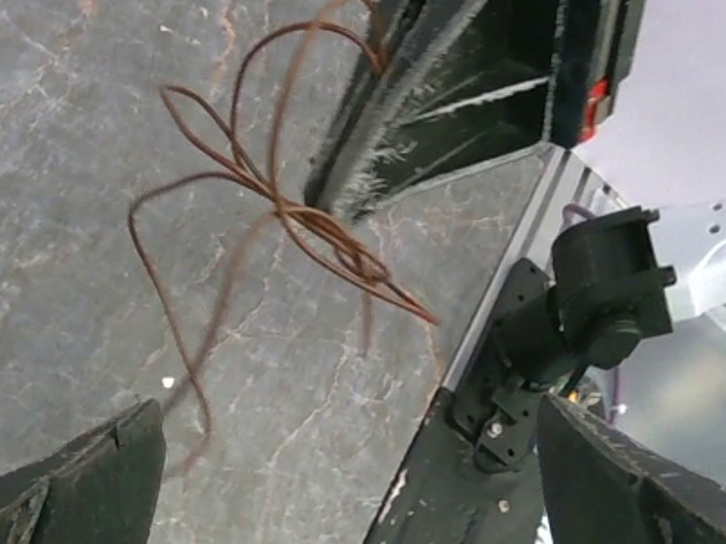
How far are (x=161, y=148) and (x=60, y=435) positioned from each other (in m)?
0.212

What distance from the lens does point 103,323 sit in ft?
1.307

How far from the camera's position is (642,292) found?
0.435 meters

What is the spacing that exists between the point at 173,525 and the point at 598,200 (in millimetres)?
572

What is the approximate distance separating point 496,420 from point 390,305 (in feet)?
0.374

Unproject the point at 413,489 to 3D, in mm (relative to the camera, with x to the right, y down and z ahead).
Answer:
(33, 141, 449)

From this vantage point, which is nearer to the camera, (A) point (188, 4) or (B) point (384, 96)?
(B) point (384, 96)

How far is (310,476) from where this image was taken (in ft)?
1.368

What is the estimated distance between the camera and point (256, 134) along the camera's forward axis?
1.772ft

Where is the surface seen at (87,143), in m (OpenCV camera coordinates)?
(-0.176, -0.082, 0.455)

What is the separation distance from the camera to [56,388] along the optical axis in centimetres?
36.5

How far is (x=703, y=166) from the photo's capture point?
726mm

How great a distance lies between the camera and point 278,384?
1.439 ft

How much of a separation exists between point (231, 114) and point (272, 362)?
7.62 inches

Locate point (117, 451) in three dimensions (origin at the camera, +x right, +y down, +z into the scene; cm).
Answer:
(-4.2, 3.1, 11.8)

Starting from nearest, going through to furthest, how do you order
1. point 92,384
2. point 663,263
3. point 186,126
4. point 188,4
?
point 92,384 < point 663,263 < point 186,126 < point 188,4

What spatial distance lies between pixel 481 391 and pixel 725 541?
1.467 feet

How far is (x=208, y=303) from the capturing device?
0.441 meters

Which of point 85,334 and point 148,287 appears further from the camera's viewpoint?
point 148,287

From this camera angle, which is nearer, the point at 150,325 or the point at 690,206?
the point at 150,325

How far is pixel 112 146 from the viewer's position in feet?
1.522

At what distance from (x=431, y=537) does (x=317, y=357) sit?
0.137 m

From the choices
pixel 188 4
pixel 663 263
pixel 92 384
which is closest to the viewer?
pixel 92 384
